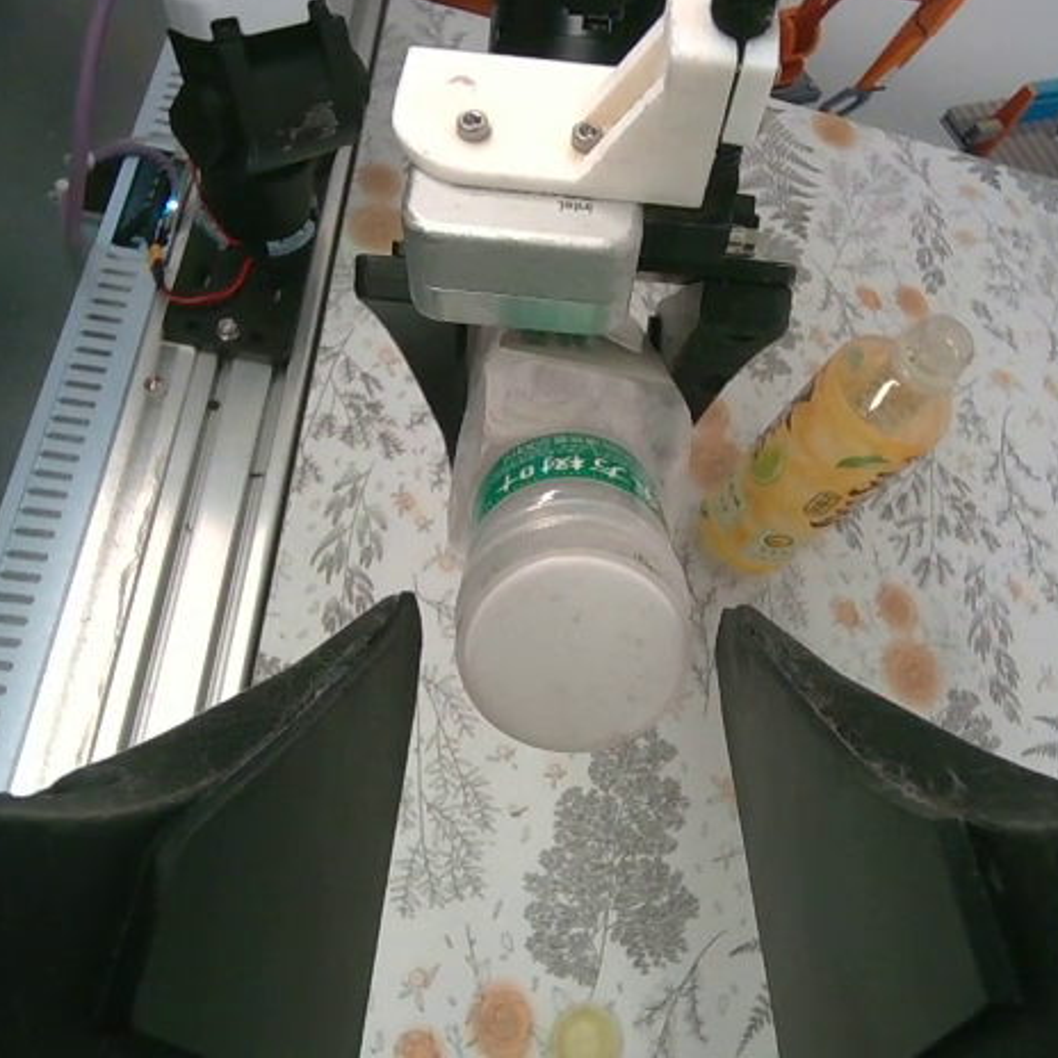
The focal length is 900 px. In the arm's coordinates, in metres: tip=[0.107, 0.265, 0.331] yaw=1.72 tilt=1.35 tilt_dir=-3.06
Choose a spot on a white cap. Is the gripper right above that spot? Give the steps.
White cap: at (568, 648)
Where the gripper would land: (566, 622)
Gap right in the image ≈ 0.000 m
Gap up in the image ≈ -0.005 m
Image right, in the arm's axes = (cos(yaw), sin(yaw)) = (cos(1.72), sin(1.72)) = (-0.149, 0.989)
Image up, in the arm's axes = (-sin(yaw), cos(yaw)) = (-0.989, -0.149)
Move = gap right × image right + gap up × image up = 0.000 × (-0.149, 0.989) + (-0.005) × (-0.989, -0.149) = (0.005, 0.001) m
New position = tip + move = (0.107, 0.265) + (0.005, 0.001) = (0.112, 0.266) m
Distance to move = √(0.005² + 0.001²) = 0.005 m
Lined up (within 0.02 m)? 0.005 < 0.02, so yes
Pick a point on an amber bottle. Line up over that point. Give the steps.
Amber bottle: at (835, 448)
Where the gripper would land: (566, 622)
Gap right in the image ≈ 0.176 m
Gap up in the image ≈ 0.161 m
Image right, in the arm's axes = (cos(yaw), sin(yaw)) = (cos(1.72), sin(1.72)) = (-0.149, 0.989)
Image up, in the arm's axes = (-sin(yaw), cos(yaw)) = (-0.989, -0.149)
Move = gap right × image right + gap up × image up = 0.176 × (-0.149, 0.989) + 0.161 × (-0.989, -0.149) = (-0.185, 0.150) m
New position = tip + move = (0.107, 0.265) + (-0.185, 0.150) = (-0.078, 0.415) m
Distance to move = √((-0.185)² + 0.150²) = 0.238 m
Already lined up (within 0.02 m)? 0.238 ≥ 0.02, so no
